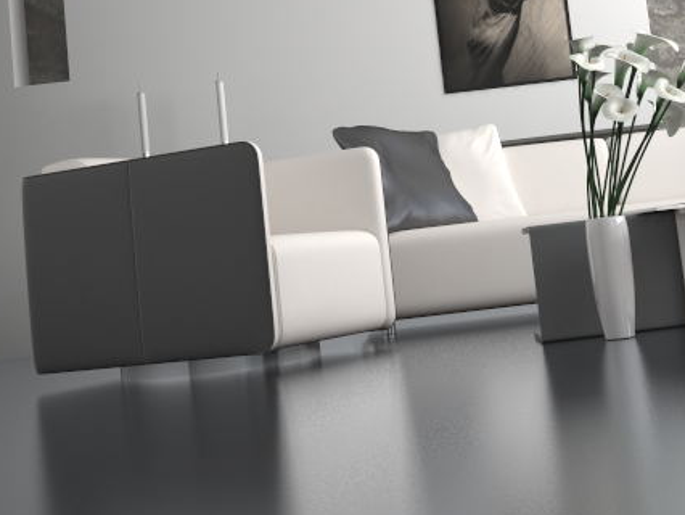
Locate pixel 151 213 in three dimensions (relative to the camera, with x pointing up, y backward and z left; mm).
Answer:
(138, -4313, 565)

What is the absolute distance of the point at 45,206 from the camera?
4.51 metres

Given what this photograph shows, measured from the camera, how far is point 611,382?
2.55m

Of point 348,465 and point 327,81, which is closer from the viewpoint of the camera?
point 348,465

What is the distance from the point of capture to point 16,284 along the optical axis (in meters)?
8.05

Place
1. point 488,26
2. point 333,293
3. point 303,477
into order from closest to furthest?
point 303,477 < point 333,293 < point 488,26

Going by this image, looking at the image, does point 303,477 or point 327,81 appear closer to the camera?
point 303,477

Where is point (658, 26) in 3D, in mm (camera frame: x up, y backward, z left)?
(1322, -7985, -1823)

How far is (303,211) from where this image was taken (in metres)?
4.88

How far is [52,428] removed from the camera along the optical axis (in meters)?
3.06

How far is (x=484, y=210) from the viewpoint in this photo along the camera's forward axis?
580cm

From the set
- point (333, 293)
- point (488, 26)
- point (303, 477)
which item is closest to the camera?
point (303, 477)

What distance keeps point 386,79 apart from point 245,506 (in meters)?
6.33

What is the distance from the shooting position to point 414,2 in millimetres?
7842

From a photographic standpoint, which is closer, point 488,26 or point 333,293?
point 333,293

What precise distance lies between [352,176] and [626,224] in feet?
4.39

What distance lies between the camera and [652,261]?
151 inches

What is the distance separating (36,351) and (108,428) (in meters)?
1.73

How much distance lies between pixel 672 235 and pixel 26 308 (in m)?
4.97

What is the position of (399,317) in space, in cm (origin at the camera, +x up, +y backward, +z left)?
(-22, -541, -22)

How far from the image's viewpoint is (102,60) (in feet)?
26.3

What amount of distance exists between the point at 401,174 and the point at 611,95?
211 centimetres

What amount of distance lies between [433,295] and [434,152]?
737 millimetres
